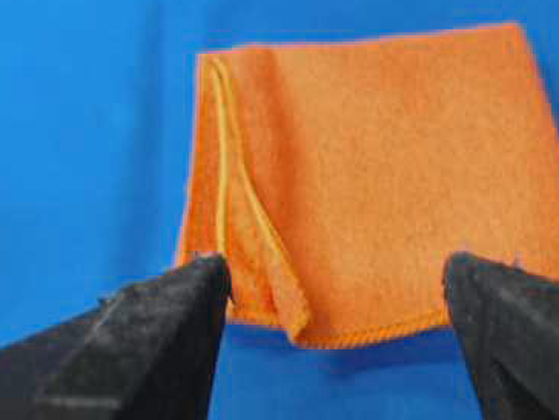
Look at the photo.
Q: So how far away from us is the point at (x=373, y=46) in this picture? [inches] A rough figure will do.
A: 17 inches
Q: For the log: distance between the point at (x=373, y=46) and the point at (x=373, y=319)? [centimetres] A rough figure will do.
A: 14 centimetres
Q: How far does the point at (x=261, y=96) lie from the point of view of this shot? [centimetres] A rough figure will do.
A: 41 centimetres
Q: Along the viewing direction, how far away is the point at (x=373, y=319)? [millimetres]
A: 348 millimetres
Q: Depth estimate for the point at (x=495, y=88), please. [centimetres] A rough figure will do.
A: 41 centimetres
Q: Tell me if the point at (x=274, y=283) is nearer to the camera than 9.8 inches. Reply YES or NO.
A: NO
